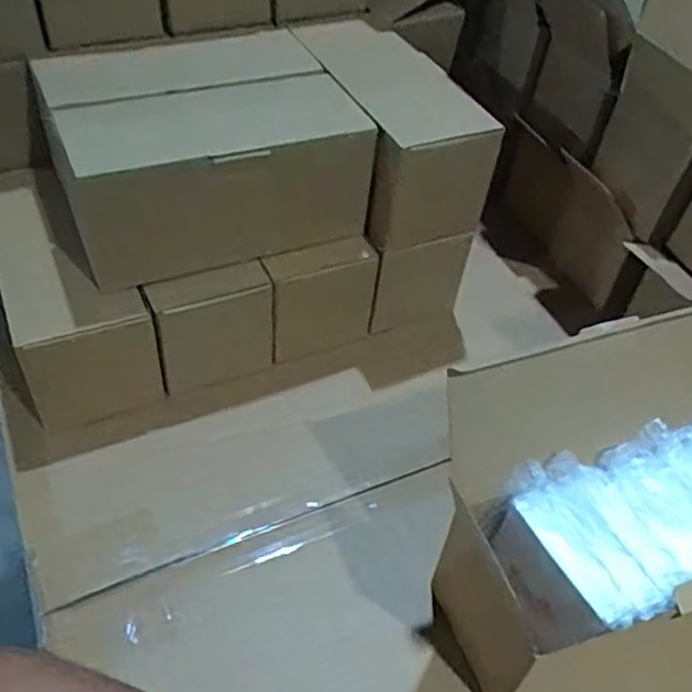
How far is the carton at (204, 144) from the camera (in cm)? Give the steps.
Endpoints: (61, 189), (373, 122)
True span ~ 25.4 cm
Apparent span = sqrt((373 - 61)**2 + (189 - 122)**2) = 319 px
Focal length ~ 700 px
Distance from the camera = focal length * true span / apparent span = 700 * 25.4 / 319 = 55.7 cm
